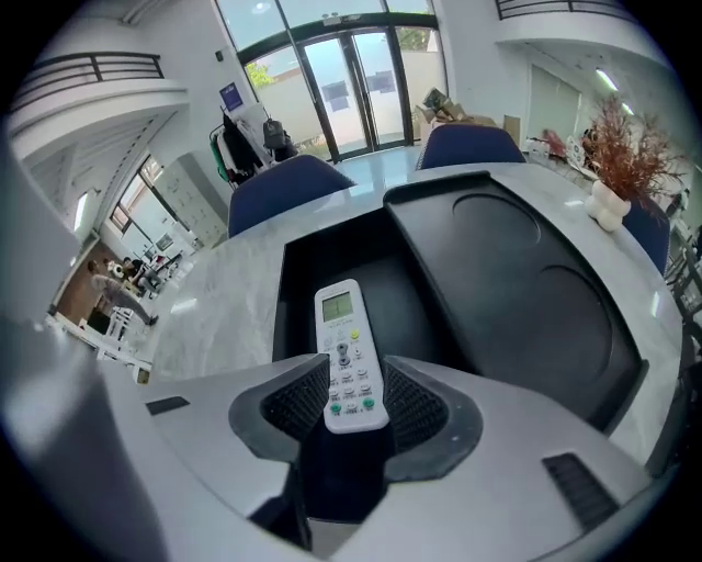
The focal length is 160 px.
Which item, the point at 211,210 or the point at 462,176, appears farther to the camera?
the point at 211,210

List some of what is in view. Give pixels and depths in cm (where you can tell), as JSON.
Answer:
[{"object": "black lid", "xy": [504, 274], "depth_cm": 8.2}, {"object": "remote", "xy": [342, 352]}]

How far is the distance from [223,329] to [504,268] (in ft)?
1.04

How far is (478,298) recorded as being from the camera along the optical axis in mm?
80

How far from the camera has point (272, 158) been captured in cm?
213.4

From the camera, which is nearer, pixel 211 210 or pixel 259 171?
pixel 259 171

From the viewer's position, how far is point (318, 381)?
0.09 metres

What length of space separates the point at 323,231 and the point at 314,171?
33.0 centimetres

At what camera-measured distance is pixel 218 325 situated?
20.7 centimetres

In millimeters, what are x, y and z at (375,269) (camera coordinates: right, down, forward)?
(26, -8, 185)

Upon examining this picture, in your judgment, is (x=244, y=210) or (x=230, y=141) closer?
(x=244, y=210)

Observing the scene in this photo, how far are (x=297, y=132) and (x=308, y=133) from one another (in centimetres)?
20.3

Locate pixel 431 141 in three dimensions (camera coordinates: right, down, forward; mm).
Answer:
(223, -384, 365)

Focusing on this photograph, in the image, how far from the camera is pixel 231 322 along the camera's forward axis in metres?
0.20

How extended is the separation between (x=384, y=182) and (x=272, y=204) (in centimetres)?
28.2

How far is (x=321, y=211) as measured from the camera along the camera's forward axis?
32.1 cm

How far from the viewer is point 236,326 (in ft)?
0.65

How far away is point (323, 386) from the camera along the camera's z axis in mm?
96
